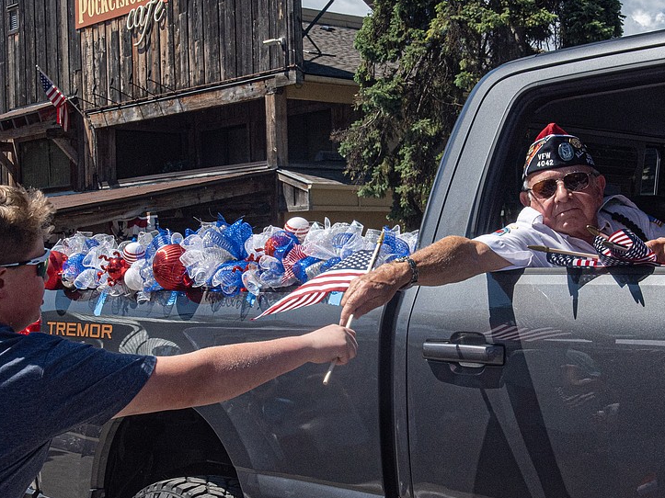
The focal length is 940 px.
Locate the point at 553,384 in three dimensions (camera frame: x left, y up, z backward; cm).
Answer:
(-52, -32, -220)

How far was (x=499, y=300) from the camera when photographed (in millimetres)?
2388

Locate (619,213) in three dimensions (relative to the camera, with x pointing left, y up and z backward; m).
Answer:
(-0.96, 0.12, -3.08)

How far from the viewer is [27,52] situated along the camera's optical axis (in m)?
25.9

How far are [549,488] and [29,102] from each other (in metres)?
26.0

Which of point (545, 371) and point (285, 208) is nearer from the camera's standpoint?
point (545, 371)

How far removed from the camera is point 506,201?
3.21m

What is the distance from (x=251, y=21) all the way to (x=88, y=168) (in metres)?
7.10

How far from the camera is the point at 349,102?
64.1 feet

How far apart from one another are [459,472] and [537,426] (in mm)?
291

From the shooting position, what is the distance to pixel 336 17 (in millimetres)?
23476

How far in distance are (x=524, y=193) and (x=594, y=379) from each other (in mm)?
882

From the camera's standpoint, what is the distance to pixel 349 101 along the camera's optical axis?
19.5 m

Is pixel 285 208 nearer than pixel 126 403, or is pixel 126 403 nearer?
pixel 126 403

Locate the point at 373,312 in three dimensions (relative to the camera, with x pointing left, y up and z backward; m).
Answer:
(-0.12, -0.18, -2.69)

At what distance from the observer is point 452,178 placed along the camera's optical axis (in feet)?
9.20

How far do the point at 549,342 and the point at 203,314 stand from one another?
1420 mm

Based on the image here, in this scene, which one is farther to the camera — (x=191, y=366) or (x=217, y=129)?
(x=217, y=129)

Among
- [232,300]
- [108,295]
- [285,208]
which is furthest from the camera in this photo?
[285,208]

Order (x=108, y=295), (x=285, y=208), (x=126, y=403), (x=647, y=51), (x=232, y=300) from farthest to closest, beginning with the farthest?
(x=285, y=208) > (x=108, y=295) > (x=232, y=300) > (x=647, y=51) > (x=126, y=403)

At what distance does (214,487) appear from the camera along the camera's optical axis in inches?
124

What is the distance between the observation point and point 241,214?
2032 cm

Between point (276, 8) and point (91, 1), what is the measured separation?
263 inches
